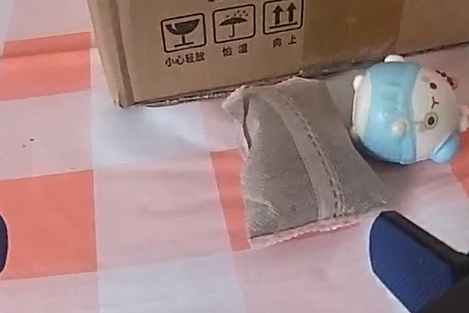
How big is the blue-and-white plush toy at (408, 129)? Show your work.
Real size ≈ 4.5 cm
Endpoints: (406, 166), (413, 62)
Apparent size = sqrt((413 - 406)^2 + (166 - 62)^2) = 104 px
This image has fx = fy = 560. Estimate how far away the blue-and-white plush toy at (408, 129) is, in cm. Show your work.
Distance from the camera = focal length * real size / apparent size = 560 * 4.5 / 104 = 24.2 cm
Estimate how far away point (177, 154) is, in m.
0.27
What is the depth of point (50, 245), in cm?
22.9
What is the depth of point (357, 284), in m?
0.20
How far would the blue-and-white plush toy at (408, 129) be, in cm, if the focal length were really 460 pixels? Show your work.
Distance from the camera = focal length * real size / apparent size = 460 * 4.5 / 104 = 19.9 cm
